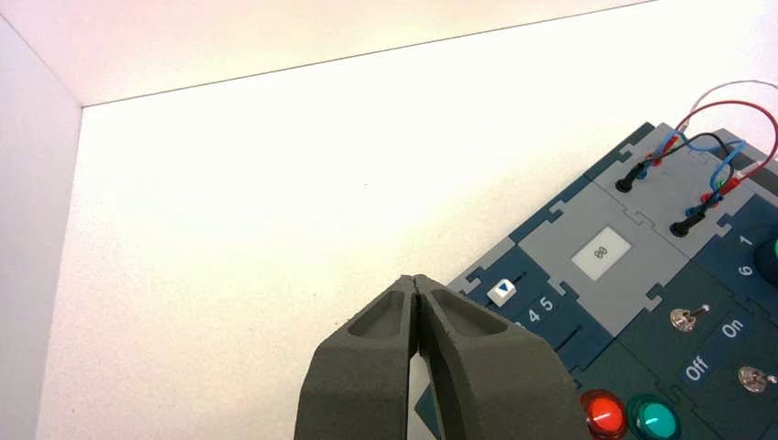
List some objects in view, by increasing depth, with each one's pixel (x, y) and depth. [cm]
- red push button: [605, 413]; 26.3 cm
- green push button: [766, 257]; 30.6 cm
- black probe plug: [680, 229]; 33.0 cm
- black probe plug: [625, 185]; 35.2 cm

